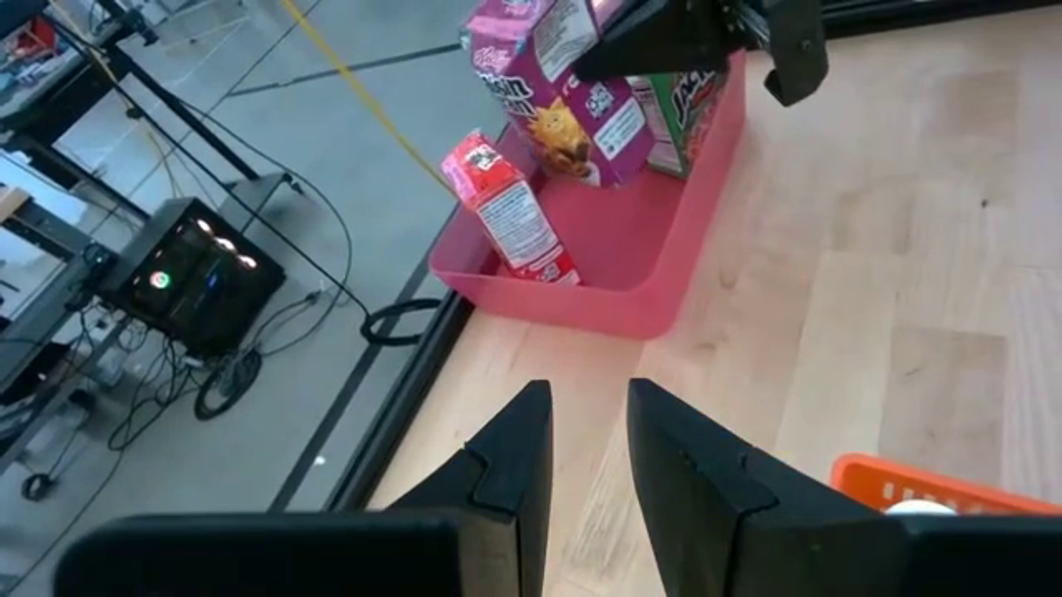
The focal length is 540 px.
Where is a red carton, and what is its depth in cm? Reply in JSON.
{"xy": [488, 181], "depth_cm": 33.6}
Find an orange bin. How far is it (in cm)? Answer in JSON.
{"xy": [872, 480], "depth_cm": 21.8}
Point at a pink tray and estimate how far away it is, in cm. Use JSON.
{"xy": [633, 229], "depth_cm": 43.2}
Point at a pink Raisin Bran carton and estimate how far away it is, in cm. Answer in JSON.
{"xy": [581, 118], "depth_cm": 32.3}
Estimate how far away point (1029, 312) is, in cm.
27.5
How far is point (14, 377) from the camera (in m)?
1.903
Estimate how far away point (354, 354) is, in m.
1.844
